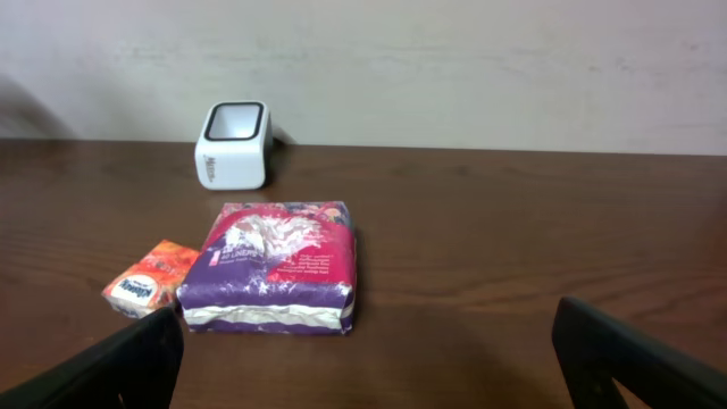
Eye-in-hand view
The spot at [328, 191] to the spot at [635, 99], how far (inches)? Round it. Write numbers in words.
Eighteen inches.
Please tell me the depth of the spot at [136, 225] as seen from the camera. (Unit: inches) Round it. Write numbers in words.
Seventeen inches.
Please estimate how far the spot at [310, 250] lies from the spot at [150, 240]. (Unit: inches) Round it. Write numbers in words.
Nine inches.
